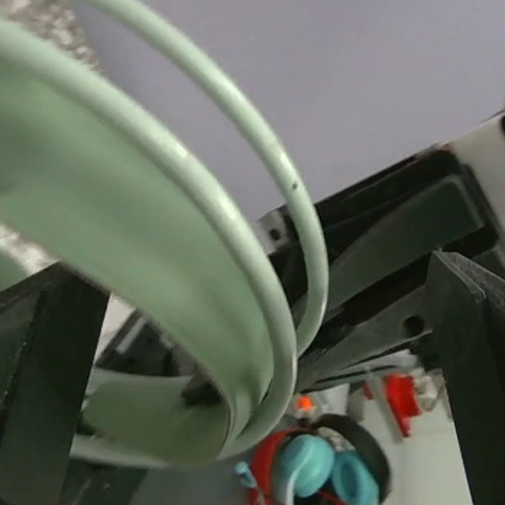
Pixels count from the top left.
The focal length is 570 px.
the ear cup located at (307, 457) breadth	8.4 cm
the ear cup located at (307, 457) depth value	88.5 cm
